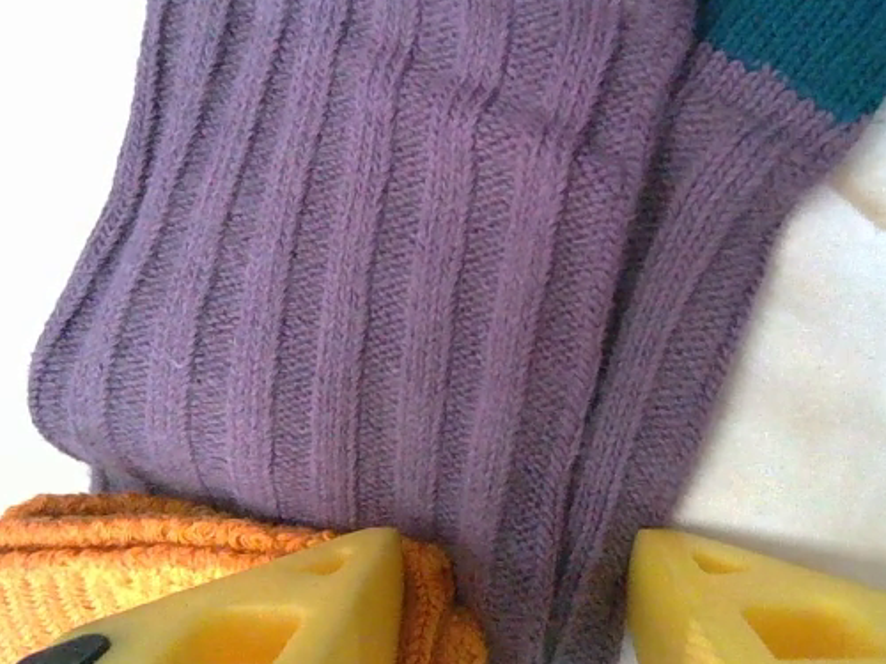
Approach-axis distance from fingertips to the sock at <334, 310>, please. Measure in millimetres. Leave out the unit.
11
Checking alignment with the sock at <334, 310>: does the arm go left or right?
left
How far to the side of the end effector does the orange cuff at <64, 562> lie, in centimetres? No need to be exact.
left 6
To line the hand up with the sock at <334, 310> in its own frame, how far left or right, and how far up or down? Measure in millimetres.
left 25, up 33
